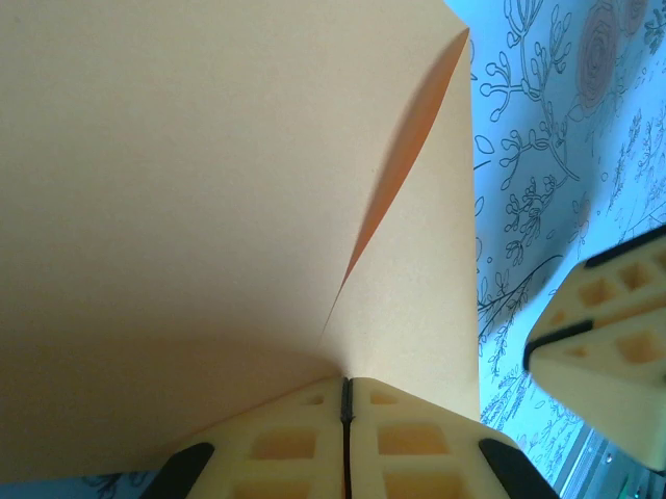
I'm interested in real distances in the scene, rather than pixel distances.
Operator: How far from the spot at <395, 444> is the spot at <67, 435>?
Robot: Approximately 5.1 cm
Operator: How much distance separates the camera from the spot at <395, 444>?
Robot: Approximately 7.0 cm
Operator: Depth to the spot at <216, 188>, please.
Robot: Approximately 6.2 cm
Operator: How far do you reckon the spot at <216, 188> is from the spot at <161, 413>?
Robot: Approximately 3.7 cm
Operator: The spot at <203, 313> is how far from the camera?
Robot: Approximately 6.6 cm
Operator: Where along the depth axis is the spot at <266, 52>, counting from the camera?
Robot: Approximately 6.2 cm
